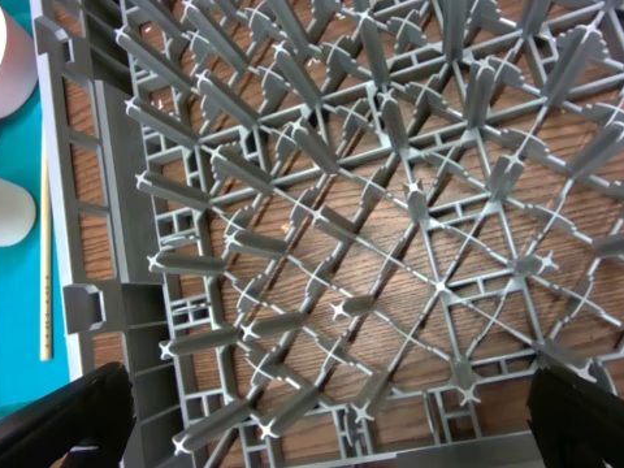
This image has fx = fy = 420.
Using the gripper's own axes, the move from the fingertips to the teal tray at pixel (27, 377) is 27 cm left, 20 cm down and 21 cm forward.
